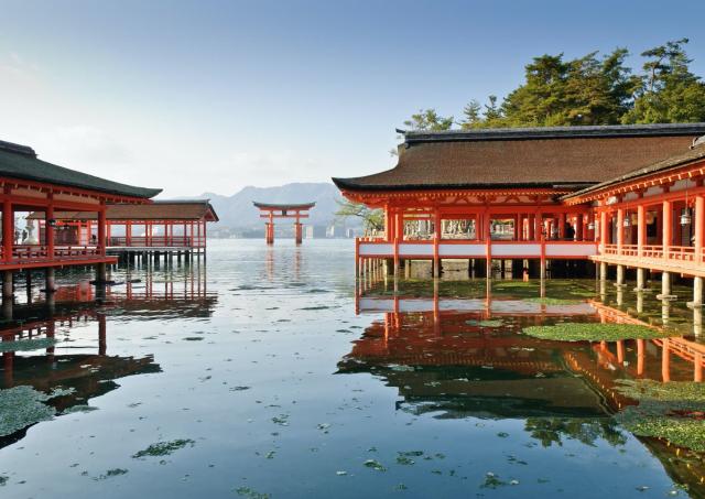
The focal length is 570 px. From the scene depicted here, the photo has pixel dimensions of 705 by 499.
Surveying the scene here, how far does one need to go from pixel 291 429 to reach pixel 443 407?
2338 mm

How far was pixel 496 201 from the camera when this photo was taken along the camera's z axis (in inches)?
1238

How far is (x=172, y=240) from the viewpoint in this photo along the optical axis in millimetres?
53562

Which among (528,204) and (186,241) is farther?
(186,241)

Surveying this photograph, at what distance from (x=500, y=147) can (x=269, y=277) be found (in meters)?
16.2

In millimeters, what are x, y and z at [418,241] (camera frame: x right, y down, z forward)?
(3432, -404, 29750)

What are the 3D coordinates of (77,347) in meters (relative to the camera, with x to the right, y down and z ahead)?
(-6.36, 2.27, 13.14)

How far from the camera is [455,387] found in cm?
953

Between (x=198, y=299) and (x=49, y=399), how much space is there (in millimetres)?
14050

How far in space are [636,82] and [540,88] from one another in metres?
10.1

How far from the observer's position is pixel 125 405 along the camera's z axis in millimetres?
8797

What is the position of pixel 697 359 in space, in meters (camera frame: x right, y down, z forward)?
(6.79, 2.16, 11.16)

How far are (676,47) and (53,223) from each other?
65.5 m

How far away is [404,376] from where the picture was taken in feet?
33.6

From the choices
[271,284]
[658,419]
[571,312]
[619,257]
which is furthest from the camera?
[271,284]

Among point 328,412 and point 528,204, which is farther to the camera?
point 528,204

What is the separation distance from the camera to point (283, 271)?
40438 mm

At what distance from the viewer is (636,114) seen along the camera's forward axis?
5303cm

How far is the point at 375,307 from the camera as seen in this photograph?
64.8ft

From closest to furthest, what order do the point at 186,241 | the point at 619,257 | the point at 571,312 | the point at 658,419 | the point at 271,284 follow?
the point at 658,419
the point at 571,312
the point at 619,257
the point at 271,284
the point at 186,241

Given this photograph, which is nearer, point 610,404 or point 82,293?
point 610,404

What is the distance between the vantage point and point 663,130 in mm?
33719

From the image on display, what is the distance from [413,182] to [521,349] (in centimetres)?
1776
